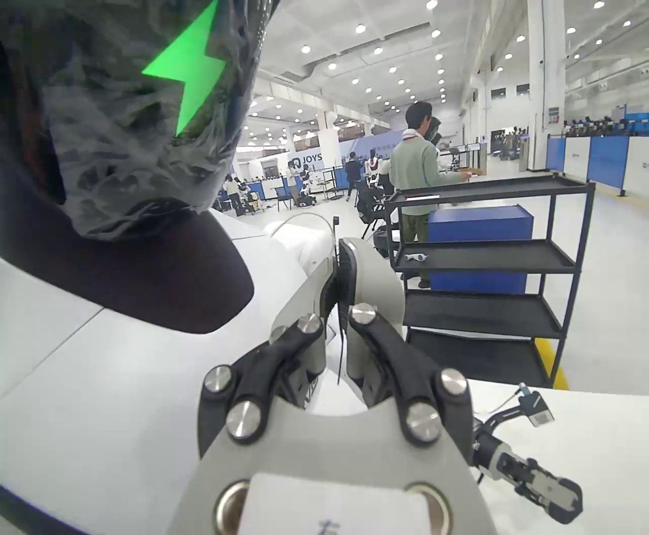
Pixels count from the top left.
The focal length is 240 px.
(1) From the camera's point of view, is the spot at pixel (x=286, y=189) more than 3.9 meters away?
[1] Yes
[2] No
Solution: [1]
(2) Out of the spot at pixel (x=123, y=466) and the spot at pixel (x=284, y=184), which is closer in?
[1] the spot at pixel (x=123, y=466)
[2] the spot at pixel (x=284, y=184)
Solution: [1]
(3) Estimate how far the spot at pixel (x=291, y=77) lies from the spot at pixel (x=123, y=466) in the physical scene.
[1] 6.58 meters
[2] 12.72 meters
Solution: [1]
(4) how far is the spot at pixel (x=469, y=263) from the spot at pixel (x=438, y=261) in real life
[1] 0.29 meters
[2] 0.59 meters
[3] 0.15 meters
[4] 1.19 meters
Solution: [3]
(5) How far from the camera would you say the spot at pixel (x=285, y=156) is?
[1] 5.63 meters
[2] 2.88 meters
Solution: [1]
